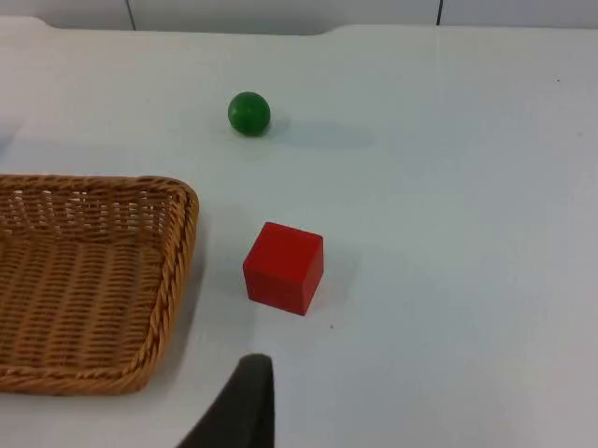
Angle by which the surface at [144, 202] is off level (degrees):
68
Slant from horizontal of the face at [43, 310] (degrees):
3
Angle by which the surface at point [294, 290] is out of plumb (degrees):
1
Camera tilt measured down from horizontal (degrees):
48
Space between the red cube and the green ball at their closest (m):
0.162
